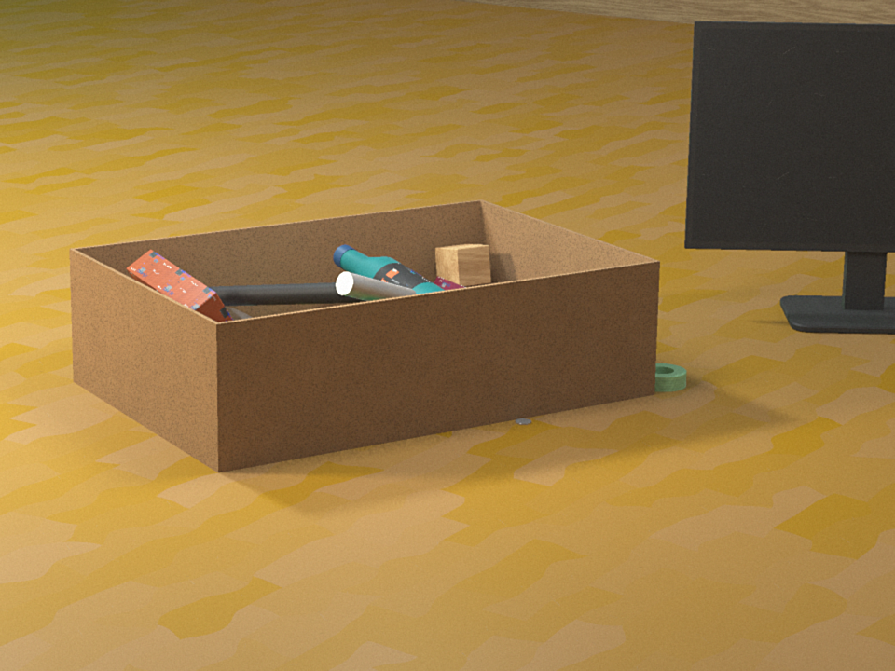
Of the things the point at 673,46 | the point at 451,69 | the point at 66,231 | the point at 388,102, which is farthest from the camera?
the point at 673,46

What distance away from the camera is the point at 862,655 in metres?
2.086

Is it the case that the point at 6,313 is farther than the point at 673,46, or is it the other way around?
the point at 673,46

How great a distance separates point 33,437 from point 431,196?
1.425 metres

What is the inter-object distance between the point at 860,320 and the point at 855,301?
0.181 ft

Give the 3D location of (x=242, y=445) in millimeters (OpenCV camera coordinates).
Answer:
(-226, 121, 2554)

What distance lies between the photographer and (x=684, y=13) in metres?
6.095

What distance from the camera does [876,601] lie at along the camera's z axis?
2.211 m

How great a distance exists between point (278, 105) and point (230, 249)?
1.896 m

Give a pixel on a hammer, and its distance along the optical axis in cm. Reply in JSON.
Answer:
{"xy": [312, 293], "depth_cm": 275.3}

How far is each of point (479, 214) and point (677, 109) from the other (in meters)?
1.777

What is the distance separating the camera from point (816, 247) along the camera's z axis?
3193mm

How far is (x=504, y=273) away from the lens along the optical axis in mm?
3100

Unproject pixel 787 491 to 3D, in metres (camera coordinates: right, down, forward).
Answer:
(0.370, 0.170, 2.514)

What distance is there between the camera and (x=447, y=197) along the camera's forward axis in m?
3.955

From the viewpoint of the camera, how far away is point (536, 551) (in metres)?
2.328

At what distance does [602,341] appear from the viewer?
2.790 m

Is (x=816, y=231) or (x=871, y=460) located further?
(x=816, y=231)
